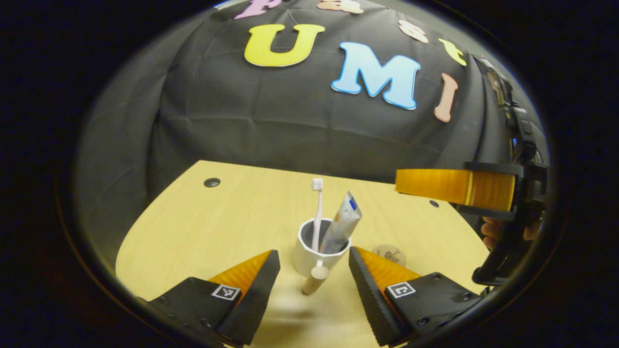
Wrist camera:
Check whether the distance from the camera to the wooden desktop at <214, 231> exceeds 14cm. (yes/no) Yes.
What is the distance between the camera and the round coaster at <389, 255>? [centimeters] 29.4
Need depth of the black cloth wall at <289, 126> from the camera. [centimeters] 56.3
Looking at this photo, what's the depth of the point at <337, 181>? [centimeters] 60.7
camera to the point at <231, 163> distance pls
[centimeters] 62.1
